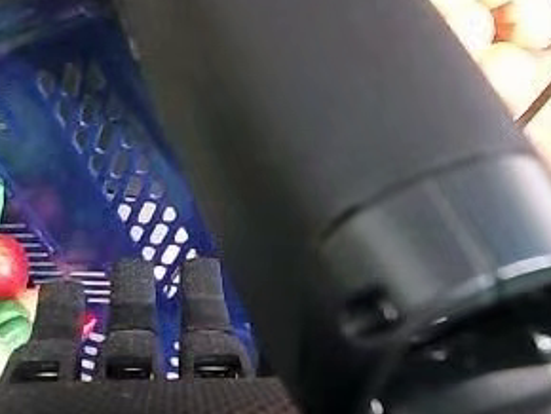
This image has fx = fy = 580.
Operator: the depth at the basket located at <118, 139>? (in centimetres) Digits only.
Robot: 42.5
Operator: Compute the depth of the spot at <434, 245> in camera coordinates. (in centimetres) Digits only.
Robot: 5.0
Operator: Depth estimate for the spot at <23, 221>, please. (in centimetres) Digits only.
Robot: 50.2
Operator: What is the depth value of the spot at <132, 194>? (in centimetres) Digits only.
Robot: 46.5
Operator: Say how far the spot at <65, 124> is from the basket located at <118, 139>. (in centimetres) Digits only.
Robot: 4.5
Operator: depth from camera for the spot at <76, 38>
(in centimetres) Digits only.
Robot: 36.8
